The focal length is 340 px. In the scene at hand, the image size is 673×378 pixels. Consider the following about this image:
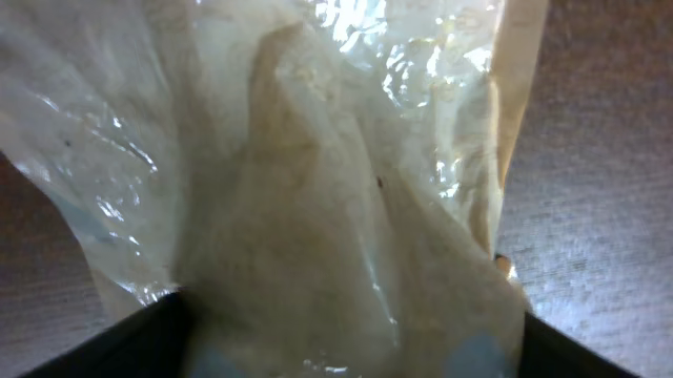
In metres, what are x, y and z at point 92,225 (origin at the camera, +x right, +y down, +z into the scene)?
(-0.063, 0.010, 0.088)

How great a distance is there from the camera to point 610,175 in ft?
0.302

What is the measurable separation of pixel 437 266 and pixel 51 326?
4.36 inches

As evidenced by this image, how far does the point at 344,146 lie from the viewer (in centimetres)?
7.9

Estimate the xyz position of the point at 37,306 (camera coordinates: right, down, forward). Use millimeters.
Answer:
(-85, 34, 98)

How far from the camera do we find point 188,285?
79 mm

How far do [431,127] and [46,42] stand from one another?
9.4 cm

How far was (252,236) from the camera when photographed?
0.073 meters

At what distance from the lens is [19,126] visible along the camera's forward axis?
0.272 feet

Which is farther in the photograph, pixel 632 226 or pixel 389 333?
pixel 632 226

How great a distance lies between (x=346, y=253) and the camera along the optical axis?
0.070 meters

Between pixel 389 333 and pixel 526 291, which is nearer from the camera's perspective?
pixel 389 333

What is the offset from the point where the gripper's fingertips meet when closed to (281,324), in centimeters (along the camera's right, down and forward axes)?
(-1.0, -0.7, -2.5)

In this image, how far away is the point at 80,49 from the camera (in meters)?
0.081

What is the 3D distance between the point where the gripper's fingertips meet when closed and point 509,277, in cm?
5.2

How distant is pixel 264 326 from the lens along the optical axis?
0.070 metres

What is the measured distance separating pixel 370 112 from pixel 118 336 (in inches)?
2.85

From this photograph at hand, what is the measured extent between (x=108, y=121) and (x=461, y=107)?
87 mm

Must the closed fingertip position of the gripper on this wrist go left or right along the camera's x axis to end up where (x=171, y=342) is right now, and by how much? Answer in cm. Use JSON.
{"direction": "left", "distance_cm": 4.0}

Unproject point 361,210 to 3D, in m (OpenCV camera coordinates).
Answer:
(0.006, 0.005, 0.074)

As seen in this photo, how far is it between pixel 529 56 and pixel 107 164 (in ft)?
0.355

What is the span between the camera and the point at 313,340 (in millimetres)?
68
